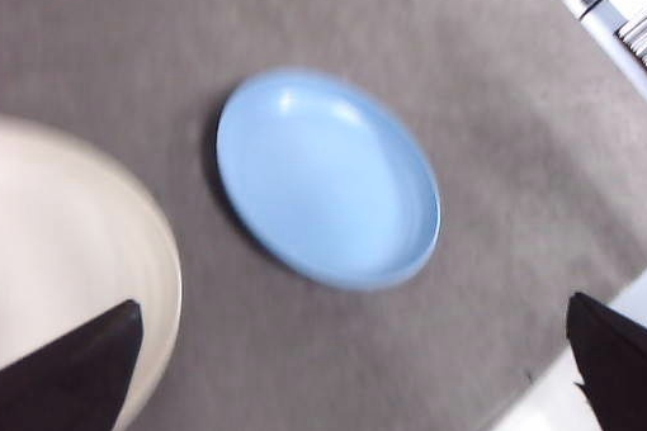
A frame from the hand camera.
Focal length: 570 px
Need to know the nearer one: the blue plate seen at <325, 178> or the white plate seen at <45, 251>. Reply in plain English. I'd say the white plate.
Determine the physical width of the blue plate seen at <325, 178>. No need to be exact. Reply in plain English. Around 0.20 metres, I'd say.
